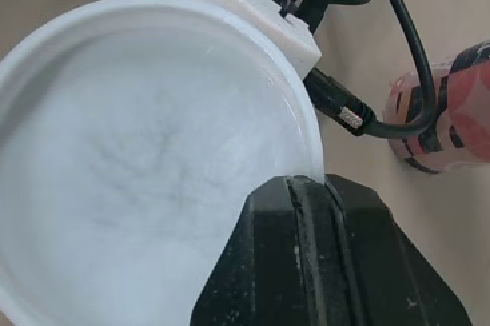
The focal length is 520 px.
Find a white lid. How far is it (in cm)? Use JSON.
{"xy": [122, 135], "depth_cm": 10.9}
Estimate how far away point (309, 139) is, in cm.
10.5
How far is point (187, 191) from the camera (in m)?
0.112
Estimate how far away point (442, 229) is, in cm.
30.8
